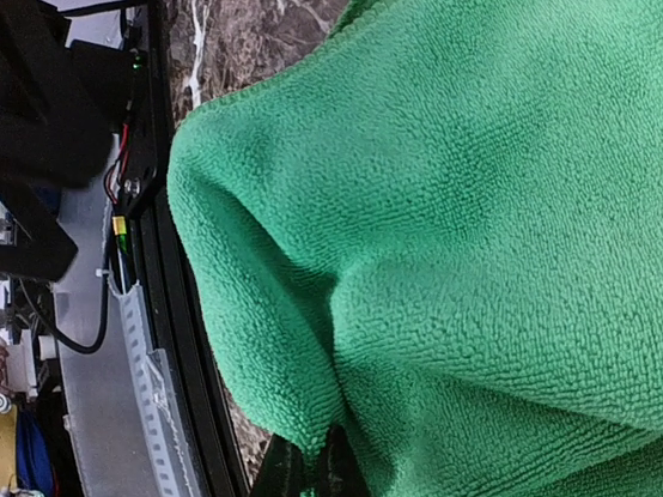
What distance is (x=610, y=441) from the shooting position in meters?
0.06

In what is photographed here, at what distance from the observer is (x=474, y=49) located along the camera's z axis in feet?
0.27

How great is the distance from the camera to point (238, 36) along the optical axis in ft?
0.62

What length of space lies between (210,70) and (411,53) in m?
0.16

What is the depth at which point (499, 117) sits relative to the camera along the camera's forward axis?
0.259 ft

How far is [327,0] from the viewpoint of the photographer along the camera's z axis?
14.5 cm

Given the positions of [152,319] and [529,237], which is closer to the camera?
[529,237]

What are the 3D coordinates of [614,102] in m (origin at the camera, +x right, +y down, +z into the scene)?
(0.056, -0.028, 0.064)

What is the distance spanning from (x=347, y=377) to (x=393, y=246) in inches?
1.28

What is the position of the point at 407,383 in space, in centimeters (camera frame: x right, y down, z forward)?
(1.7, 3.0, 8.8)

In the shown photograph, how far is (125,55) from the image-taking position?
0.25m

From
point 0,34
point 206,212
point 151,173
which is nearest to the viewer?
point 0,34

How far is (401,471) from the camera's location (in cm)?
8.4

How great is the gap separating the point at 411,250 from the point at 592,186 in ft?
0.14

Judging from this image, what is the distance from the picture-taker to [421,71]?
0.09 meters

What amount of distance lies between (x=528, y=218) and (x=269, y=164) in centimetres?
6.3

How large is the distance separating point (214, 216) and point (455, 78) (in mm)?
68

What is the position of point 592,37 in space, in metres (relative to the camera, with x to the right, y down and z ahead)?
(0.054, -0.042, 0.065)

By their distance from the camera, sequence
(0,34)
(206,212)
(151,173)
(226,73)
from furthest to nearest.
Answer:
(151,173) > (226,73) > (206,212) > (0,34)

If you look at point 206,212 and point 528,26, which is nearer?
point 528,26

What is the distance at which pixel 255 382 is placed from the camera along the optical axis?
8.7cm

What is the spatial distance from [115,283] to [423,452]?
300 mm

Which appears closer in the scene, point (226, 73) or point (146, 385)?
point (226, 73)
